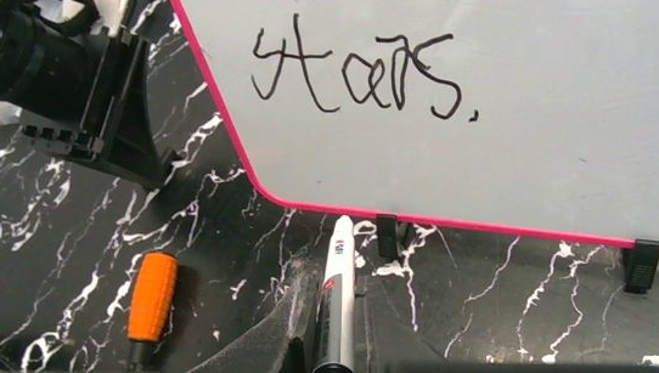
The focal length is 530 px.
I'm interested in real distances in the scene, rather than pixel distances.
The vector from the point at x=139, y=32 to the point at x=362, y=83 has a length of 15.4 in.
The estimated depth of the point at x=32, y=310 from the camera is 17.3 in.
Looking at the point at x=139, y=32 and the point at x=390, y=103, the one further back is the point at x=139, y=32.
